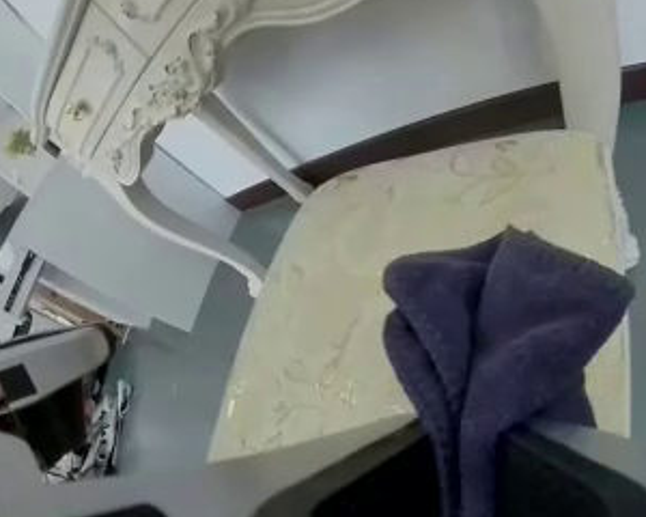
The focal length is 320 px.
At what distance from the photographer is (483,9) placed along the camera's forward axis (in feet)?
1.72

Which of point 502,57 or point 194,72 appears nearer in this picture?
point 194,72

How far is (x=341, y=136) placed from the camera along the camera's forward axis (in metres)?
1.02

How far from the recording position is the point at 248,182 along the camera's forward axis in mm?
1428

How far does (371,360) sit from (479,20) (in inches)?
29.39

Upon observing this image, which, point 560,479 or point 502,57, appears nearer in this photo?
point 560,479

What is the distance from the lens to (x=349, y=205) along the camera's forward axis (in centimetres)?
23.5

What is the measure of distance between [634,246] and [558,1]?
0.41 metres

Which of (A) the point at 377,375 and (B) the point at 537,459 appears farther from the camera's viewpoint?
(A) the point at 377,375

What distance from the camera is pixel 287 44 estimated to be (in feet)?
2.62

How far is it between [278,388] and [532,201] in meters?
0.18

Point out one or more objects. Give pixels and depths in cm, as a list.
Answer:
- crumpled dark navy terry cloth (494, 339): 8.7 cm

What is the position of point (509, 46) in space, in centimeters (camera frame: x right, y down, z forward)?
(37.3, -49.1, 55.9)

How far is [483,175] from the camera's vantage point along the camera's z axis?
0.16 m

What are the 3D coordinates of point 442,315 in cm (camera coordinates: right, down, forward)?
(3.7, 1.9, 9.8)

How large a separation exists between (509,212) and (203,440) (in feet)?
4.07

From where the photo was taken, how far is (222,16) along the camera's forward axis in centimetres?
31.2

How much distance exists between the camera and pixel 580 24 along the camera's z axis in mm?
164
